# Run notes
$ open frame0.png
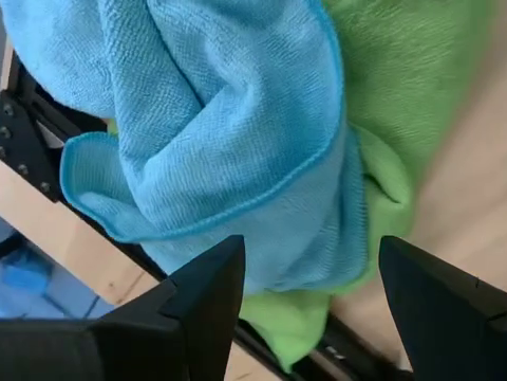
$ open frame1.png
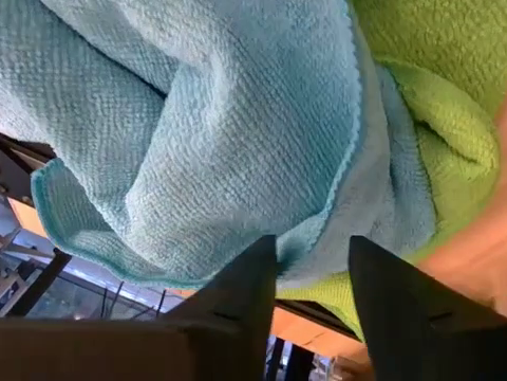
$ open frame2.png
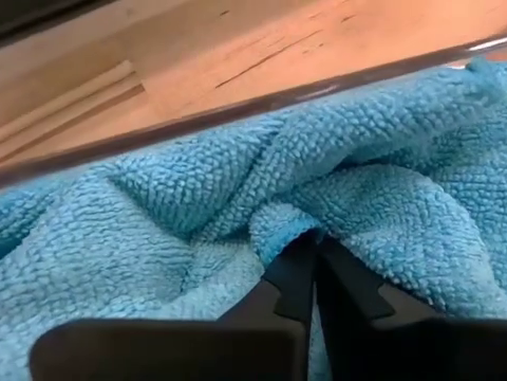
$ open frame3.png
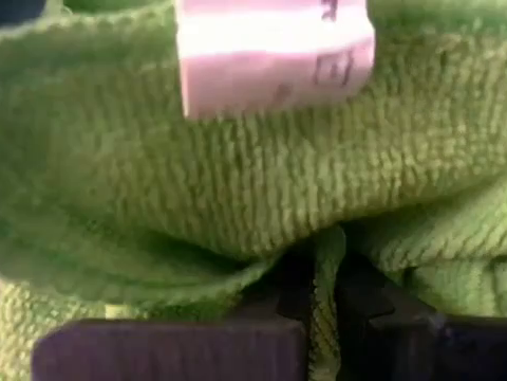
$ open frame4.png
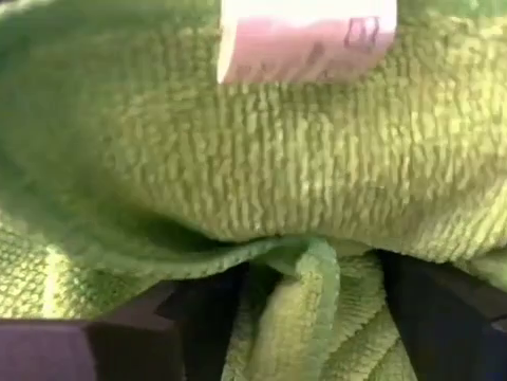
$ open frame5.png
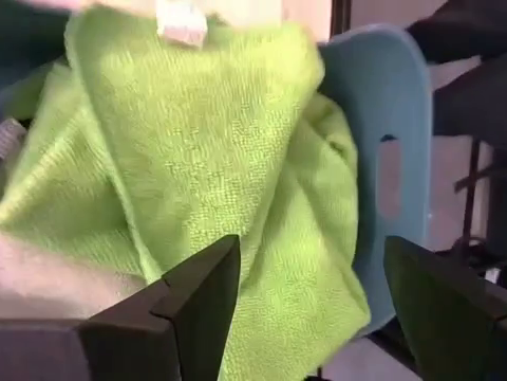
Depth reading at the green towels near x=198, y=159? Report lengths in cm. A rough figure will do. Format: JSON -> {"result_cm": 15}
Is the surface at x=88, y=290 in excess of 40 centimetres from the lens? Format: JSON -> {"result": false}
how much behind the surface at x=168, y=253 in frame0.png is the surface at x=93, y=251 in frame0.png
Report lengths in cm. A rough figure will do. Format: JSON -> {"result_cm": 14}
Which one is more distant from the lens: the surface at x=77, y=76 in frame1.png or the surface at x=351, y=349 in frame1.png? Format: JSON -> {"result": "surface at x=351, y=349 in frame1.png"}
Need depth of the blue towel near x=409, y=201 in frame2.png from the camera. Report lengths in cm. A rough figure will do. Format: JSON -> {"result_cm": 9}
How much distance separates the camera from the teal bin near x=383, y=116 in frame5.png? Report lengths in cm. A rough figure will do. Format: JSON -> {"result_cm": 24}
